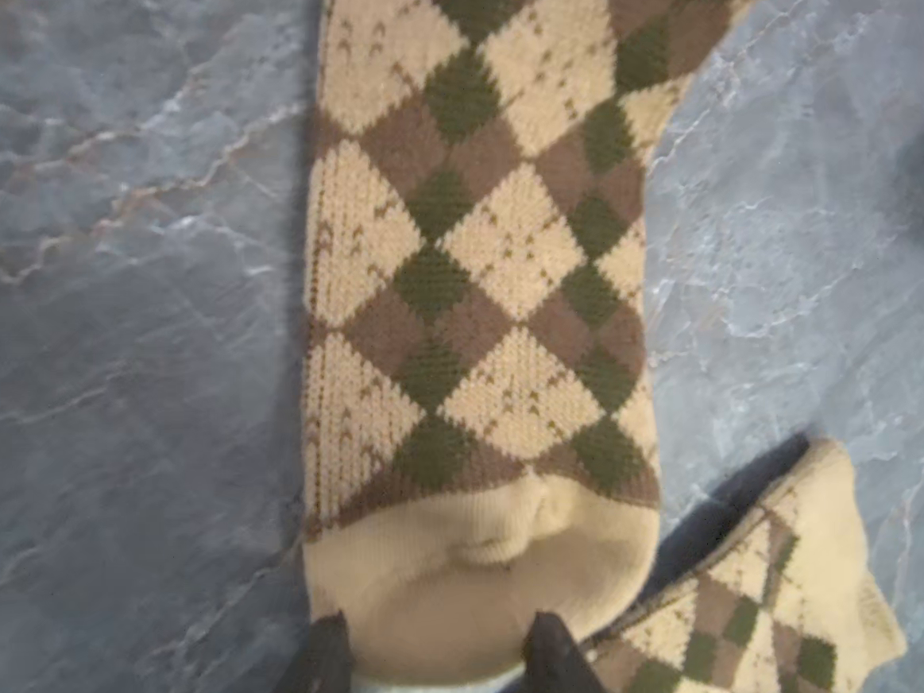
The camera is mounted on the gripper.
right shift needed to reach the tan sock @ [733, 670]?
Yes.
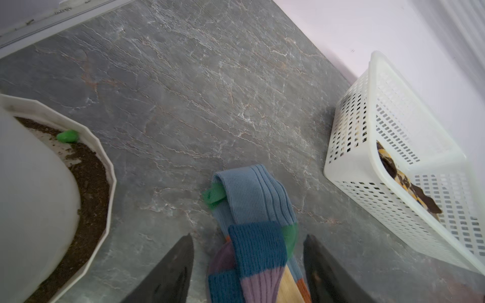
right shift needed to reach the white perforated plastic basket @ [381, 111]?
Yes.
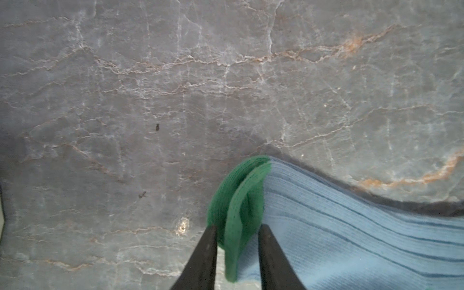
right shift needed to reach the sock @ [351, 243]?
Yes.
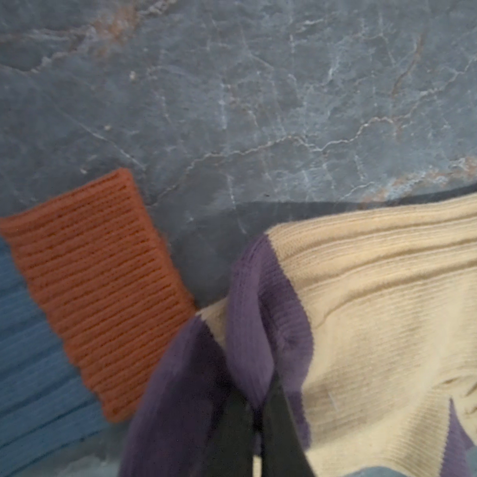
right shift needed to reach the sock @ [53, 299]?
No.
